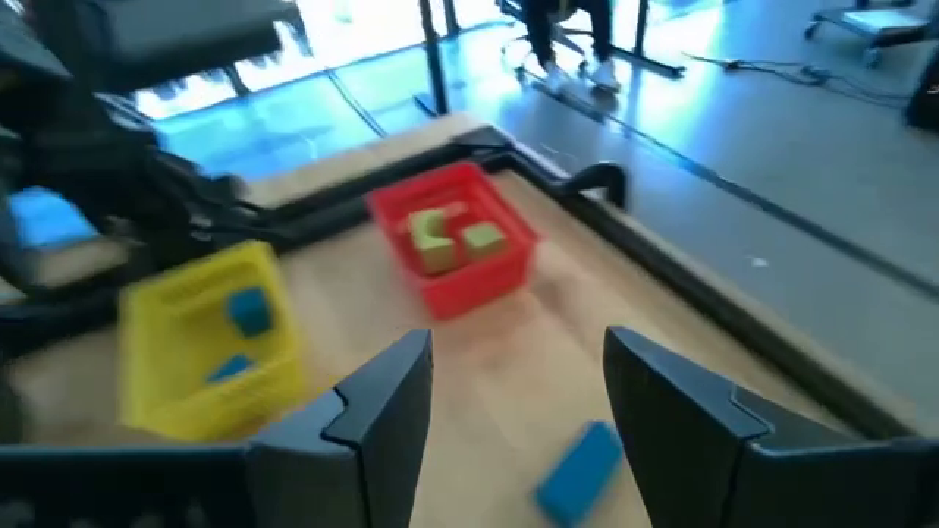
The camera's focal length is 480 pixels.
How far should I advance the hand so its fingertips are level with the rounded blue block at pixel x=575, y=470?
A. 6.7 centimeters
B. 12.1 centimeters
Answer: B
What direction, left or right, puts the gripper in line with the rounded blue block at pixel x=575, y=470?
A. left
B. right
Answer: B
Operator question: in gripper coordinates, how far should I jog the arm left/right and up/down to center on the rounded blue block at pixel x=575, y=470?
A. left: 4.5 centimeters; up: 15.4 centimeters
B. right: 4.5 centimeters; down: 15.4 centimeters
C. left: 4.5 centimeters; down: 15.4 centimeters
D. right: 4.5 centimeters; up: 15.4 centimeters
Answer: B
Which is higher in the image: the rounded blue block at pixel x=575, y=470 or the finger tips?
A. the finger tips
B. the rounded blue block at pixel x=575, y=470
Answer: A
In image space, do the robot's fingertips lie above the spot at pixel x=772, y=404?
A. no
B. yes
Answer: B
